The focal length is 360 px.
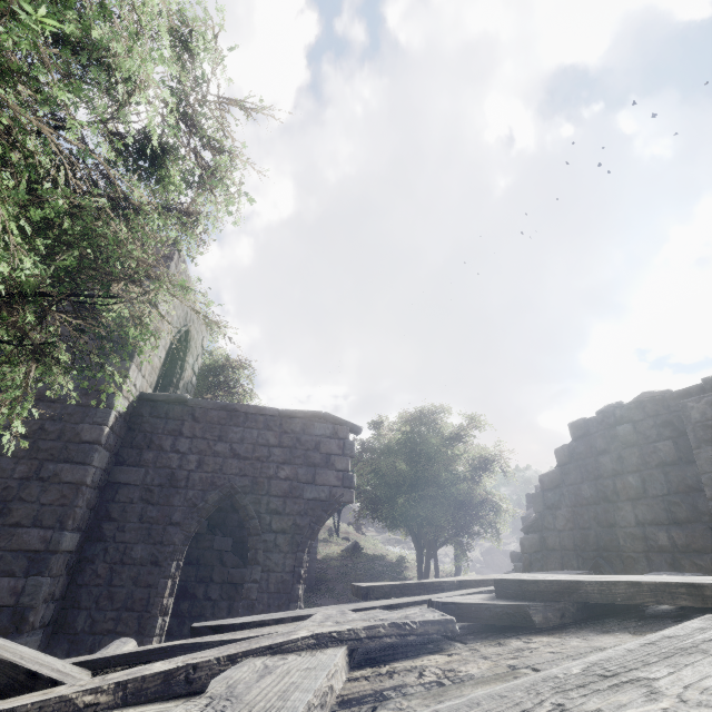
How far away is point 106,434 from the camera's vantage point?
7.97m

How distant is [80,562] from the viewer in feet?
25.3

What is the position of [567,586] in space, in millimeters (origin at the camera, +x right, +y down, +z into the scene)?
(1369, 1491, 2299)

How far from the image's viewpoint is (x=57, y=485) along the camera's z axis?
7316 mm

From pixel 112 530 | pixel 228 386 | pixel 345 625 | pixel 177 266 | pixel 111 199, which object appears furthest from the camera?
pixel 228 386

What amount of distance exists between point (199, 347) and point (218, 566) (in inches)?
321

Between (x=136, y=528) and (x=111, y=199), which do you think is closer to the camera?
(x=111, y=199)

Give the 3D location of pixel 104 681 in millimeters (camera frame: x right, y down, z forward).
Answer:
(-1197, 1546, 1691)

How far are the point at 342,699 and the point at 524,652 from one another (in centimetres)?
95

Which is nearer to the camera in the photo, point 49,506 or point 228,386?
point 49,506

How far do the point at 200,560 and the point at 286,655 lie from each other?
427 inches

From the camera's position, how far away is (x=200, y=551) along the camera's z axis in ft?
35.0

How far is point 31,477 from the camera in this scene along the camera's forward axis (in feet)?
23.9

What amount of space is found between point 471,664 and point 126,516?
359 inches

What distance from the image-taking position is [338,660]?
1629 mm

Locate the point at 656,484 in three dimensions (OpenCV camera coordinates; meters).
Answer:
(5.11, 2.18, 6.05)

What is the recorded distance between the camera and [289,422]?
33.1ft

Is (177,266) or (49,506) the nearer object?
(49,506)

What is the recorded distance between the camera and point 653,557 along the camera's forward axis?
19.5 feet

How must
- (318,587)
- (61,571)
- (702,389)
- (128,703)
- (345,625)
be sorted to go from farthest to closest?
(318,587) > (61,571) > (702,389) > (345,625) > (128,703)

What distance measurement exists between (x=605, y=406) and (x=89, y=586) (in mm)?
11472

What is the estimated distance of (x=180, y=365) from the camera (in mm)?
12836

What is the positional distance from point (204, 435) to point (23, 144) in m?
8.52
